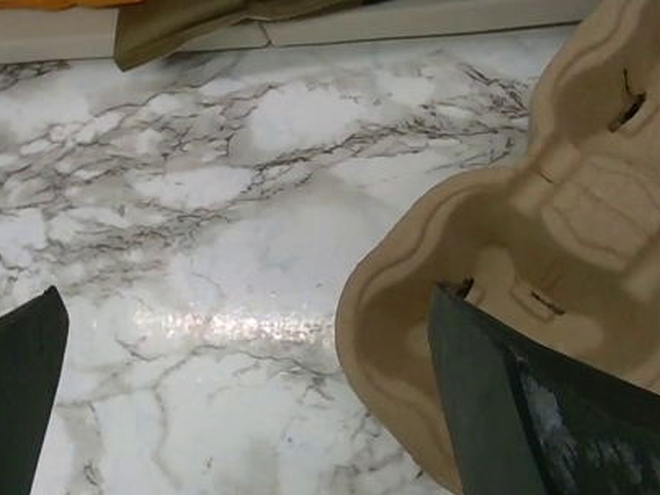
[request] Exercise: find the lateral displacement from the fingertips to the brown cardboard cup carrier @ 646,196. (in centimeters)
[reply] right 13.4 cm
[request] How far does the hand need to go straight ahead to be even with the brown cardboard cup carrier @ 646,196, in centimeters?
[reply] 6.5 cm
